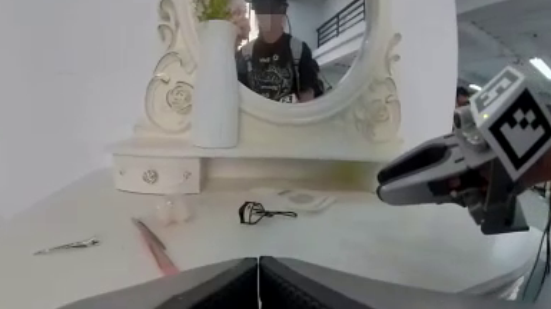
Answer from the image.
Would you mind estimating how wide the white vase at <213, 118> is, in cm? Digits only.

7.8

How far off is the white vase at <213, 118> from whoever took this picture, in cm? Digits only.

38.4

